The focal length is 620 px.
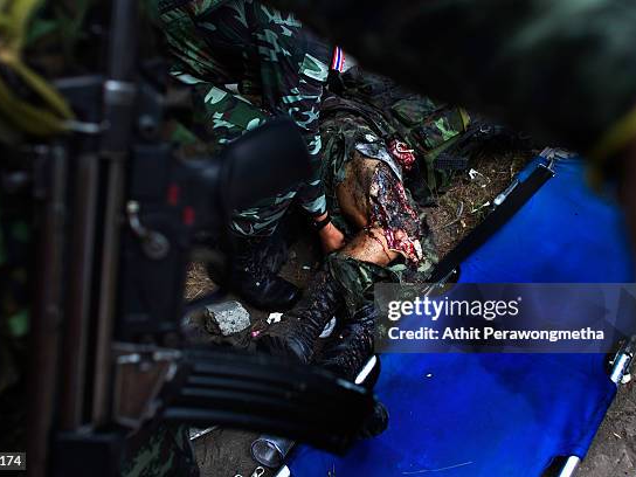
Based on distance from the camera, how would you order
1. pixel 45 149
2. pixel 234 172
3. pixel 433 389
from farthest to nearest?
pixel 433 389 > pixel 234 172 > pixel 45 149

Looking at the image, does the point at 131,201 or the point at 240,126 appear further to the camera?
the point at 240,126

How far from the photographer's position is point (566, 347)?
7.71 ft

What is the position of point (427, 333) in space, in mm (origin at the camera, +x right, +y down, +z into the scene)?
(428, 373, 2436)

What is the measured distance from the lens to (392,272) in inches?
101

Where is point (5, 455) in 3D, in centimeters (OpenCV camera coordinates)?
(-60, 42, 119)

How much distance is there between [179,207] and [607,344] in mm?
1862

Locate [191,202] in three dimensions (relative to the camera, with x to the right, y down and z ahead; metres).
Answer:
(-0.23, -0.06, 1.10)

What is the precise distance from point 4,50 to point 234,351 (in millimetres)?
747

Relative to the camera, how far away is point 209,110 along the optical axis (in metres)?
2.41

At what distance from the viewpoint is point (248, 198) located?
121 cm

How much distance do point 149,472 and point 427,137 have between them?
2.10m

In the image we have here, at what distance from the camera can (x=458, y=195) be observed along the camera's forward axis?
314 centimetres

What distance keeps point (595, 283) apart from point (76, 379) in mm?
2129

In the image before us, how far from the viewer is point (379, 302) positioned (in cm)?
253

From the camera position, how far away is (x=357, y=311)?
99.4 inches

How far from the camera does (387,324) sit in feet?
8.11

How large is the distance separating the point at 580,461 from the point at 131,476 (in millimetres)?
1473

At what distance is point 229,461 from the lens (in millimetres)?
2170

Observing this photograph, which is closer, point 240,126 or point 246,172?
point 246,172

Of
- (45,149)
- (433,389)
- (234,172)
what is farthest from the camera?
(433,389)

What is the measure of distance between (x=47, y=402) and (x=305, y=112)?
1.68 m

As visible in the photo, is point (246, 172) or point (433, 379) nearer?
point (246, 172)
